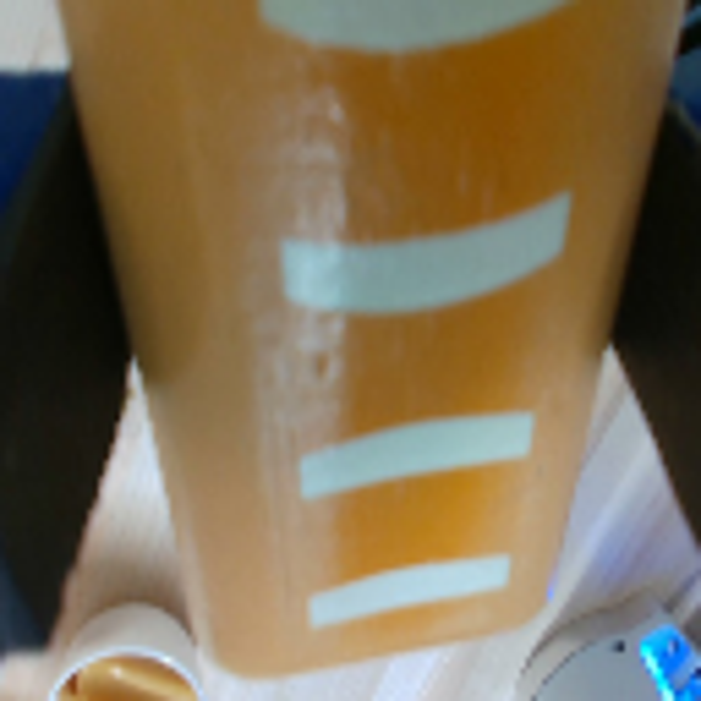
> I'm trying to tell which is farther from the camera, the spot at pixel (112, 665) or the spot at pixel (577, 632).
spot at pixel (577, 632)
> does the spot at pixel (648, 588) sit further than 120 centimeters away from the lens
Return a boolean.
False
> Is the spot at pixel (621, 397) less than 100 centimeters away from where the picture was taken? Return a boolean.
True
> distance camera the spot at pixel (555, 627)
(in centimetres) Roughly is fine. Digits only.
54
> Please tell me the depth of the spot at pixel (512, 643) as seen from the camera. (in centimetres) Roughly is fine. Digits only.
54
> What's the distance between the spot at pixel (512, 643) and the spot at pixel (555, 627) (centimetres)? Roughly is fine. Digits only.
4
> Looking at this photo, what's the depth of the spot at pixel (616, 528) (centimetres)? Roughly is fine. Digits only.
51
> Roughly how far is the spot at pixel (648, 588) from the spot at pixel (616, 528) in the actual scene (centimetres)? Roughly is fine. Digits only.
6
